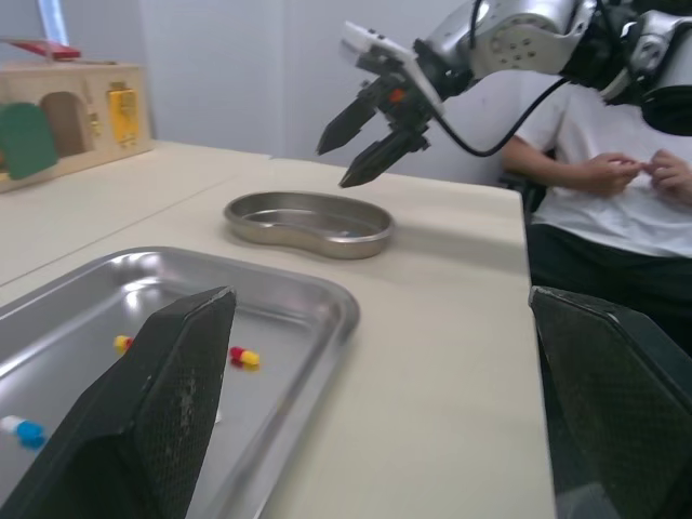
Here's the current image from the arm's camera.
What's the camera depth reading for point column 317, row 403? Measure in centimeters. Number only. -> 21.8
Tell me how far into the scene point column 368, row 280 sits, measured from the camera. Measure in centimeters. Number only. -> 36.9
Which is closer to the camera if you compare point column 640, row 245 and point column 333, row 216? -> point column 333, row 216
